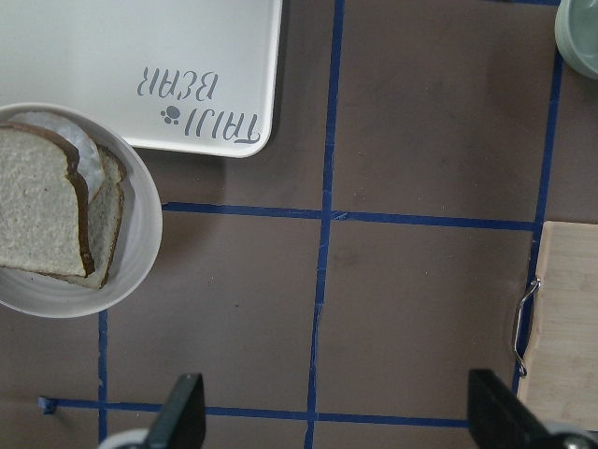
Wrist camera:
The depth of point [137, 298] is 19.3 inches.
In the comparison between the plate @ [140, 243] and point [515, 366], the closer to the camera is the plate @ [140, 243].
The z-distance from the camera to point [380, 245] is 19.1 inches.
